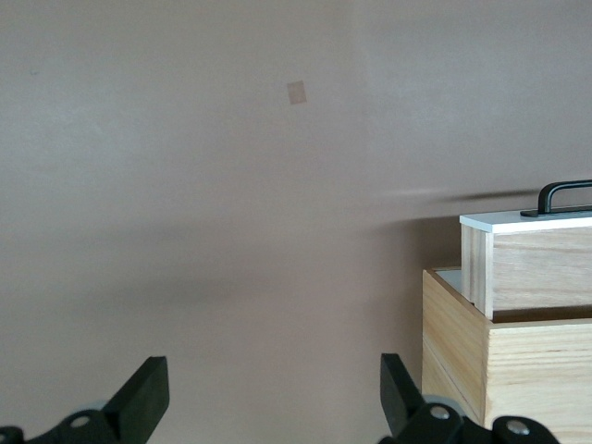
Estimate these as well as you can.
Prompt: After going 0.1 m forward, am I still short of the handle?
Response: Yes

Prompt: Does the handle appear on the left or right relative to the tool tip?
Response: Right

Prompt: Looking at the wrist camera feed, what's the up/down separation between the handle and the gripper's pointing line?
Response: Up: 0.079 m

